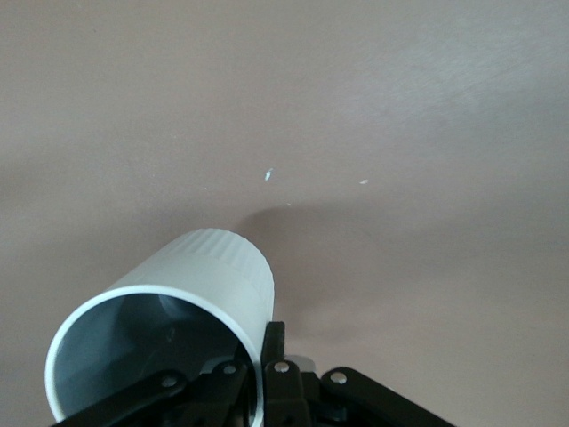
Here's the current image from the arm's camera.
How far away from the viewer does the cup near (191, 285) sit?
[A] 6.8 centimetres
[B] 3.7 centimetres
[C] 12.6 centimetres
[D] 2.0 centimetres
[C]

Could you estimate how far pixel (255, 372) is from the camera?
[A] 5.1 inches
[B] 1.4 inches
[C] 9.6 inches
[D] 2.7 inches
[A]

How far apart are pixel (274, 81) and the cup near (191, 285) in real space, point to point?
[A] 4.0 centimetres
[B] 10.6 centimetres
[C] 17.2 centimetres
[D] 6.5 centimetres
[C]

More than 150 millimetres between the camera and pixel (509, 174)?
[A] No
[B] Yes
[B]

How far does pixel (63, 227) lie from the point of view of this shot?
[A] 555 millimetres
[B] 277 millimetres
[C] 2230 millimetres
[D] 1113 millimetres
[B]

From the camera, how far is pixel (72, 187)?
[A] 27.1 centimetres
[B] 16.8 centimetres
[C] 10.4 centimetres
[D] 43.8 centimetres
[A]

